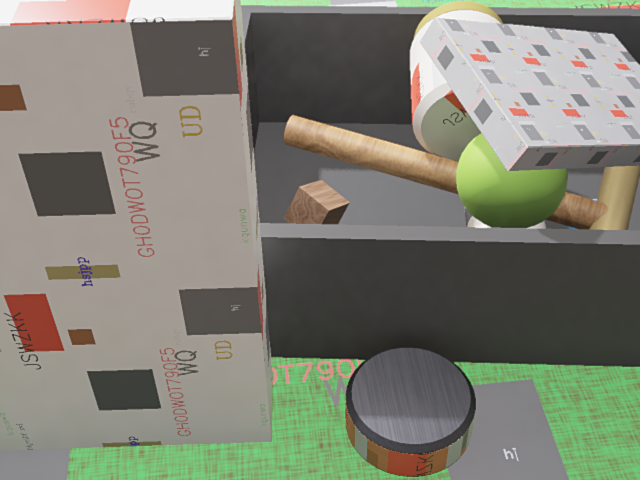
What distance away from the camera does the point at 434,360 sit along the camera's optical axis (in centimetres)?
59.1

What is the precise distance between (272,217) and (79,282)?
28.7cm

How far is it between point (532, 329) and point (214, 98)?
0.310 metres

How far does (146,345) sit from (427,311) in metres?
0.194

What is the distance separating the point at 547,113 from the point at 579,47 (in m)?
0.117

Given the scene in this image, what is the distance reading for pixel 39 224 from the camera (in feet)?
1.472

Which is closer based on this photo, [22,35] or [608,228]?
[22,35]

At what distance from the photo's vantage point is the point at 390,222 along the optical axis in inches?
29.15

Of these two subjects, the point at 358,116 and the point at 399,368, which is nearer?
the point at 399,368

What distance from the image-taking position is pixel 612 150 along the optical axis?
1.949ft

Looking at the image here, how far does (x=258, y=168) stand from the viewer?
2.613ft

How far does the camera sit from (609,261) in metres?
0.558

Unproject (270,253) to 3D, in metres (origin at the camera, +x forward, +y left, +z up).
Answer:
(0.568, 0.032, -0.009)

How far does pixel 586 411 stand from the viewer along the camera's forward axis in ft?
1.972

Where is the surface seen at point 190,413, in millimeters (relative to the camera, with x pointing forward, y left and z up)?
(562, 83, -111)

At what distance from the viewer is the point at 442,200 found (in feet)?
2.493

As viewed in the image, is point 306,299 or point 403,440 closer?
point 403,440
